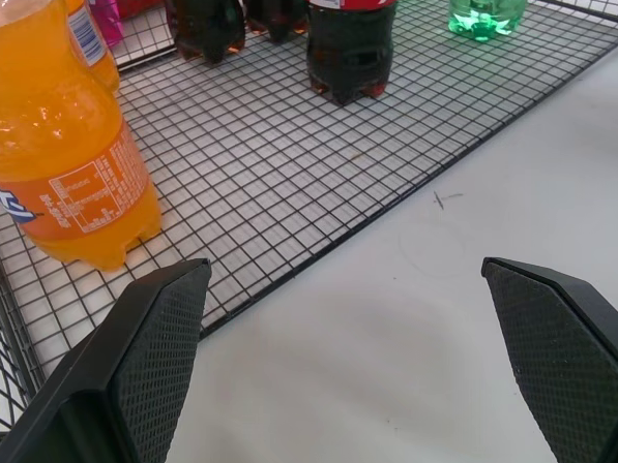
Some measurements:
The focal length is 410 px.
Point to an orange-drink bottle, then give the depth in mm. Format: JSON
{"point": [56, 147], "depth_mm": 159}
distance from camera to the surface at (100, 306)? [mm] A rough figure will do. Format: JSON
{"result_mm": 196}
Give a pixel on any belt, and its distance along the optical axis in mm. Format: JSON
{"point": null, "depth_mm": null}
